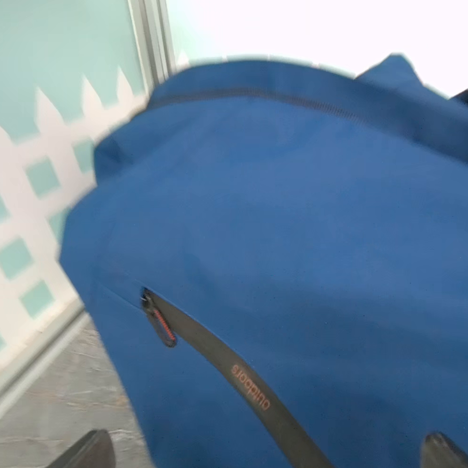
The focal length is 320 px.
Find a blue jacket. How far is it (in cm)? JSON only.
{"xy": [450, 266], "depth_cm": 13.8}
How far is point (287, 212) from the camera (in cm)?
16.4
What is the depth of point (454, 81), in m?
0.357
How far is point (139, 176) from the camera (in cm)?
20.0
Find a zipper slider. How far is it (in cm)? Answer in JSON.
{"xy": [170, 340], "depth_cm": 17.3}
